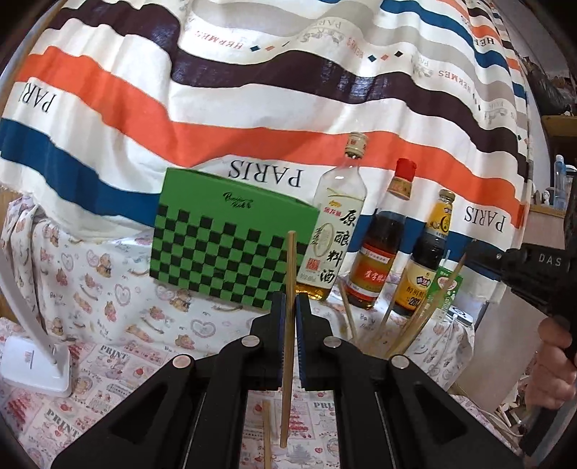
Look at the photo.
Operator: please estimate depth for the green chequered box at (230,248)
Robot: Looking through the camera, the green chequered box at (230,248) is about 23.4 centimetres away.
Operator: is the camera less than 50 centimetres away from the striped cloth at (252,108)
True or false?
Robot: true
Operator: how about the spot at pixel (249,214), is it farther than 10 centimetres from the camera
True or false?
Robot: true
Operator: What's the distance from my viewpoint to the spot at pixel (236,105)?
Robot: Judging by eye, the spot at pixel (236,105) is 24.8 centimetres from the camera.
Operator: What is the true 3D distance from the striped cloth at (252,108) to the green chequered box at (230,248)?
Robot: As the crow flies, the striped cloth at (252,108) to the green chequered box at (230,248) is 18.7 centimetres.
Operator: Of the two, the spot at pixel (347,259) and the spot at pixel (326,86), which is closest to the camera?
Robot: Of the spot at pixel (347,259) and the spot at pixel (326,86), nearest the camera position is the spot at pixel (326,86).
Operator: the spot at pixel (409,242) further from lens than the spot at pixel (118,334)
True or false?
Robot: true
